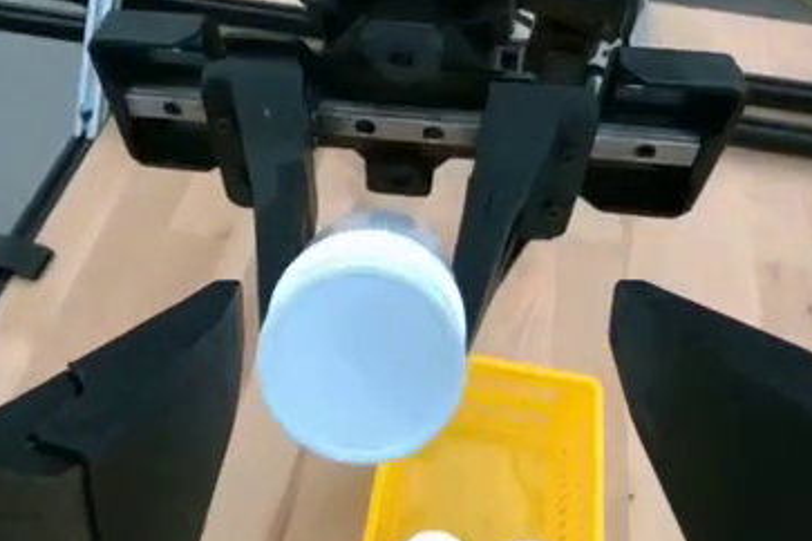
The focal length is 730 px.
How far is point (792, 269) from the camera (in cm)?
51.4
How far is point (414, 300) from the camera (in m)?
0.120
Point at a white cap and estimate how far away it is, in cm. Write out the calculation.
Pixel: (363, 329)
Endpoints: (362, 229), (362, 461)
Span in the image = 461 - 229 = 232 px
Physical span: about 4.0 cm
Depth = focal length * physical span / span in the image = 730 * 4.0 / 232 = 12.6 cm
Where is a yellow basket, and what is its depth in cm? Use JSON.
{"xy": [502, 483], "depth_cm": 41.8}
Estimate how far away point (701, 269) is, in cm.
51.5
